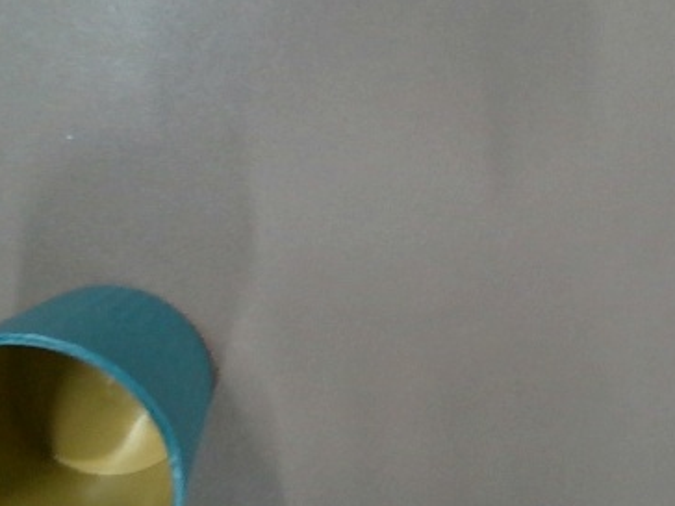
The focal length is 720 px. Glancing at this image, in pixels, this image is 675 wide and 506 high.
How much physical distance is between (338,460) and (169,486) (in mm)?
62

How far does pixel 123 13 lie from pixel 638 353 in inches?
8.95

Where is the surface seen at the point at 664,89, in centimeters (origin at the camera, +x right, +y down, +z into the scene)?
(12.3, -6.1, 26.4)

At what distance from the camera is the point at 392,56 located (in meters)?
0.257

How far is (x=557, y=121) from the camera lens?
26.2 cm

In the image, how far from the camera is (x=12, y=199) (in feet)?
0.830

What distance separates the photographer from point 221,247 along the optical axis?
259 mm

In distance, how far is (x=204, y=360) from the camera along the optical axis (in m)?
0.254

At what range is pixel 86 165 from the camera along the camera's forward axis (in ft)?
0.832

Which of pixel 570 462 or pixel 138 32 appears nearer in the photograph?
pixel 138 32

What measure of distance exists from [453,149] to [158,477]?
15.7 centimetres

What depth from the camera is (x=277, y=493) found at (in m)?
0.270

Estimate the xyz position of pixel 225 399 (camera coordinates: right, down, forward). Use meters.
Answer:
(-0.041, 0.054, 0.264)

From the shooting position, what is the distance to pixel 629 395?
10.84 inches

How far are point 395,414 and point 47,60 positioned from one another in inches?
6.94

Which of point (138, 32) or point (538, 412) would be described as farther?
point (538, 412)

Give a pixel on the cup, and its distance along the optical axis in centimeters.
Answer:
(17, 455), 24.7 centimeters
